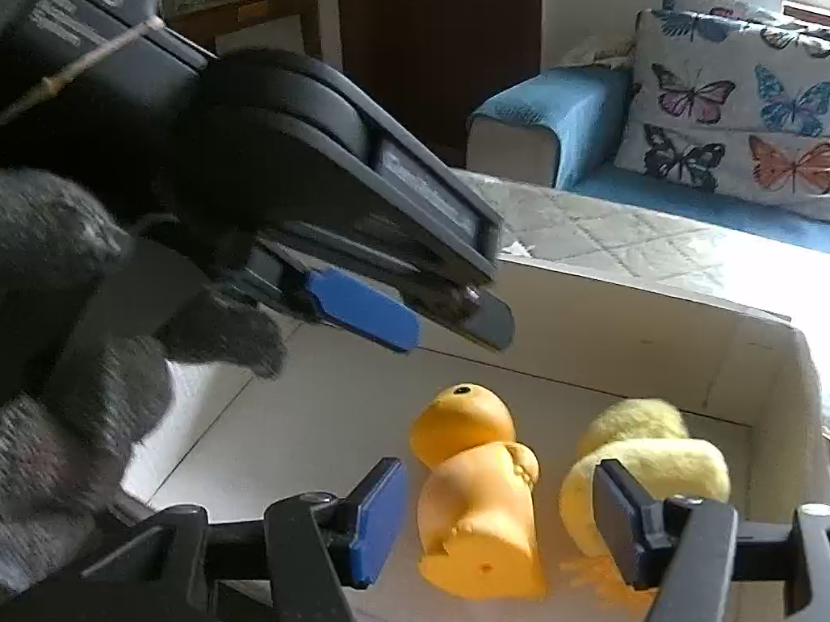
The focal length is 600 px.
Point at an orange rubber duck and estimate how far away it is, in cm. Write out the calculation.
Location: (474, 501)
Edges: (419, 496), (532, 488)
Apparent size = sqrt((532 - 419)**2 + (496 - 488)**2) = 113 px
Physical size ~ 4.1 cm
Depth = focal length * physical size / apparent size = 600 * 4.1 / 113 = 21.8 cm
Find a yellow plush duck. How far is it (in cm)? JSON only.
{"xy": [640, 432], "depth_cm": 23.1}
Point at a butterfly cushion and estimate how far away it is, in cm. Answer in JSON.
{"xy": [739, 108], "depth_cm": 132.2}
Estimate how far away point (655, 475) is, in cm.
20.0
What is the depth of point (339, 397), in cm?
30.8
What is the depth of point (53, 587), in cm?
5.6
